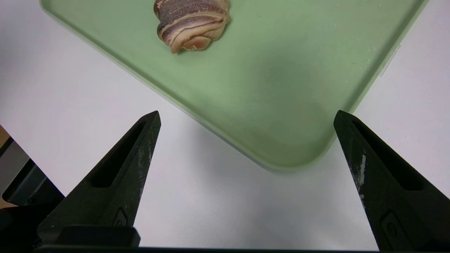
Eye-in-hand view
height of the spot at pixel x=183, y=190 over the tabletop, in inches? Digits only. 0.0
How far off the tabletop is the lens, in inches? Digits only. 7.6
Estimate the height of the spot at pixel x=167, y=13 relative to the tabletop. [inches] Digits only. 1.6
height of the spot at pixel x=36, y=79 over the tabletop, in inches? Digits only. 0.0
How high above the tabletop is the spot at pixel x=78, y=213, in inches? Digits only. 5.5
